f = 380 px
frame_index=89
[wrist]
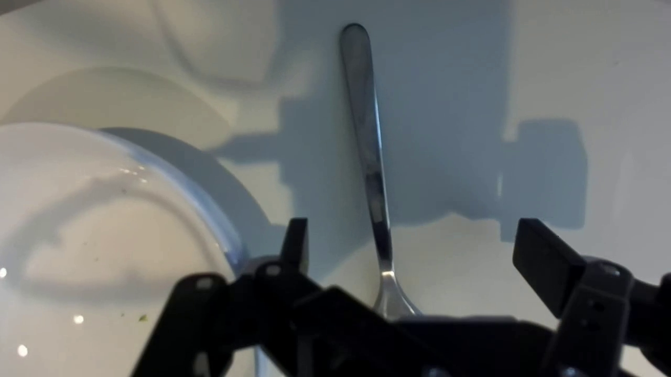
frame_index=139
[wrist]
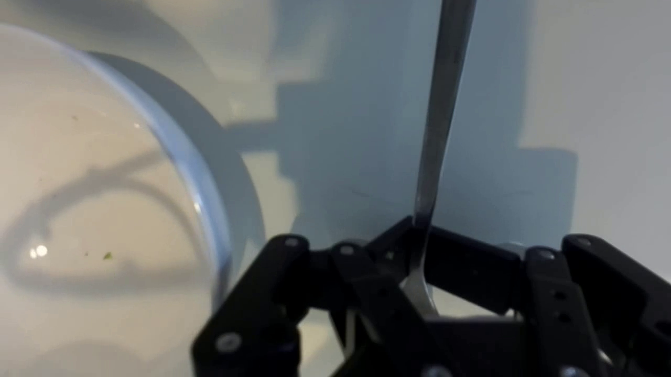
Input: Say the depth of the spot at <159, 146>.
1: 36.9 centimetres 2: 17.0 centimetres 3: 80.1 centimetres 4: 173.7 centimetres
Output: 2
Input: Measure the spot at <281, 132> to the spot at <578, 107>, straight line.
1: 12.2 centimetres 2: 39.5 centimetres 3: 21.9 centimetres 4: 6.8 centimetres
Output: 1
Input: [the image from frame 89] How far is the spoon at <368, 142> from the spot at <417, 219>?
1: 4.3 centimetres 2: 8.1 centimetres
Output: 1
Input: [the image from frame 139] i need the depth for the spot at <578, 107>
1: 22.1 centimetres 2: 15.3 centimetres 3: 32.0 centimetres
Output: 2
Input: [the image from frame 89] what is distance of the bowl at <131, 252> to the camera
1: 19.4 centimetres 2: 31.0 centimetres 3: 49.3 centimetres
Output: 1
